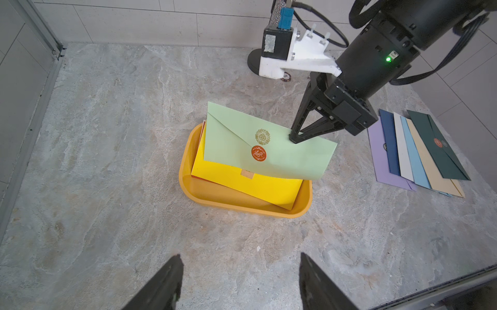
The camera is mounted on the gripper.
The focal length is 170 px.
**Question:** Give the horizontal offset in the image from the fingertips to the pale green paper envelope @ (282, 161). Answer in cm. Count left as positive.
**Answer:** -6.9

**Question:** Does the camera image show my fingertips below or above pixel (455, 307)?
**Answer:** above

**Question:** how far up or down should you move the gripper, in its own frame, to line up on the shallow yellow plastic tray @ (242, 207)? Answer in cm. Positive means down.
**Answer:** 12.4

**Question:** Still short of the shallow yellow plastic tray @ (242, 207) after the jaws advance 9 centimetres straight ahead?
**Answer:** yes

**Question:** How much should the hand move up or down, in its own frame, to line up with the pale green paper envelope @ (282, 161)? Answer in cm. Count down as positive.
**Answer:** 4.8

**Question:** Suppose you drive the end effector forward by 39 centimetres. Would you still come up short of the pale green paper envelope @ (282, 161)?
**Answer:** no

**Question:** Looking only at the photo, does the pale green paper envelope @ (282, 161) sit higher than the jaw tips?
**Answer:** yes

